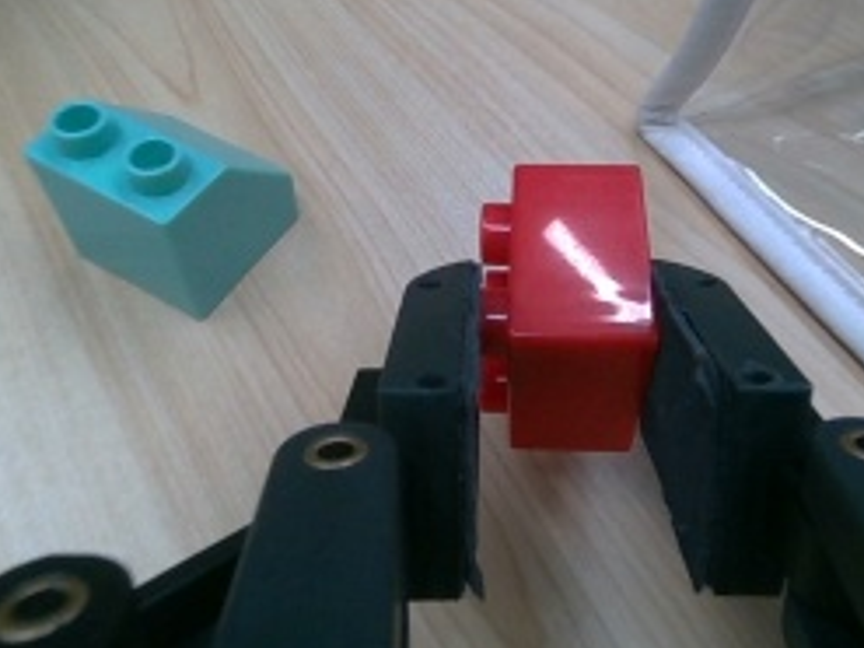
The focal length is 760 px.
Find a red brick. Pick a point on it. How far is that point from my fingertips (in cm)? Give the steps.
Where the fingertips would meet: pixel (559, 314), depth ≈ 11.2 cm
Red brick: pixel (582, 302), depth ≈ 8.7 cm
Ahead = object depth - fingertip depth = 8.7 - 11.2 = -2.5 cm
Right of the fingertips ≈ 0.1 cm
Down from the fingertips ≈ -0.3 cm
Straight-line distance = √(ahead² + right² + down²) = √((-2.5)² + 0.1² + (-0.3)²) = 2.5 cm
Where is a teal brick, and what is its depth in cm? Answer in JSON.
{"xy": [159, 201], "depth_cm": 12.5}
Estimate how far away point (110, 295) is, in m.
0.147
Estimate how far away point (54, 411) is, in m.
0.132
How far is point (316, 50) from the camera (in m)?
0.196
